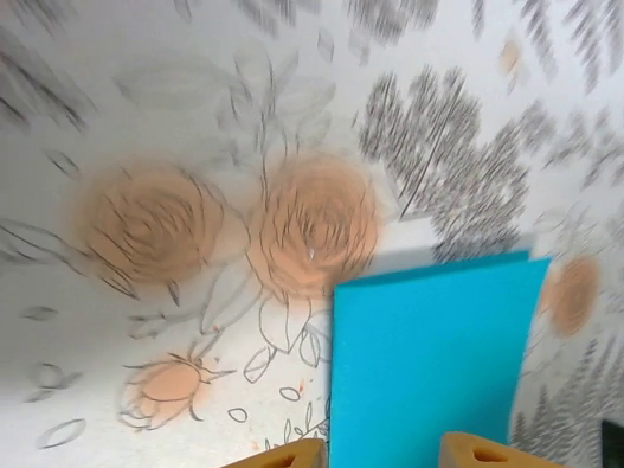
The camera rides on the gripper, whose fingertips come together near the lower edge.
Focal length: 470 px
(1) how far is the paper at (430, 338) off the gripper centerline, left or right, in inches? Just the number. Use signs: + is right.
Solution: +0.7
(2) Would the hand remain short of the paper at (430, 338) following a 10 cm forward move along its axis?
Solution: no
